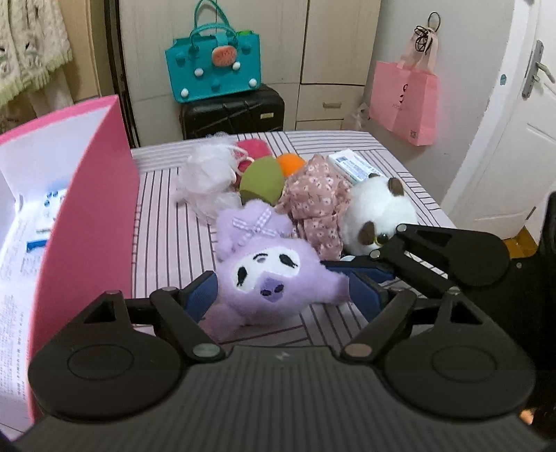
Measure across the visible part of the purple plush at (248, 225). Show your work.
True size ≈ 5.2 cm
Endpoints: (217, 237), (281, 214)
Size in the image = √((281 - 217)² + (237 - 214)²) = 68 px
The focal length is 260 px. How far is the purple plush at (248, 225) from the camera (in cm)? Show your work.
Depth = focal length · true size / size in the image = 260 · 5.2 / 68 = 19.9 cm
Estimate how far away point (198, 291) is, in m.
0.119
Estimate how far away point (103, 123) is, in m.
0.159
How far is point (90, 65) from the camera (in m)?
0.714
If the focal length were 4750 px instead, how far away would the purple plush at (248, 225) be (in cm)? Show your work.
Depth = focal length · true size / size in the image = 4750 · 5.2 / 68 = 363.2 cm
